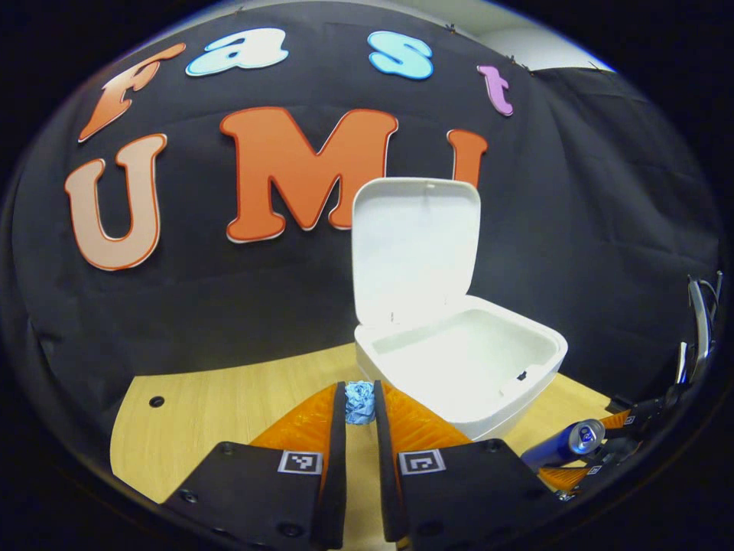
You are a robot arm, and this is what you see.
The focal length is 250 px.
| range to pixel (216, 189) | 14.3 inches. |
| range to pixel (219, 396) | 18.1 inches. |
| range to pixel (507, 127) | 17.8 inches. |
| range to pixel (249, 310) | 19.9 inches. |
| range to pixel (288, 432) | 3.0 inches. |
| range to pixel (426, 154) | 20.0 inches. |
| pixel (387, 272) camera depth | 11.1 inches. |
